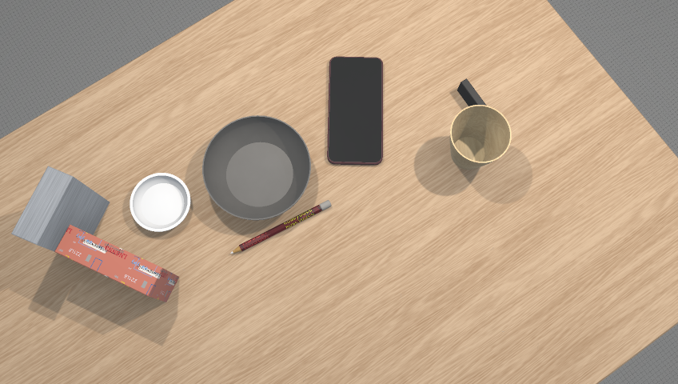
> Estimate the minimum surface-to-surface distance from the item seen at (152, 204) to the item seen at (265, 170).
2.9 centimeters
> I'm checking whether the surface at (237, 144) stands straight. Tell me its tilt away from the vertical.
48°
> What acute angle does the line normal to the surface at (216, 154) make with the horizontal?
35°
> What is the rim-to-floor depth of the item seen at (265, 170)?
3.5 centimeters
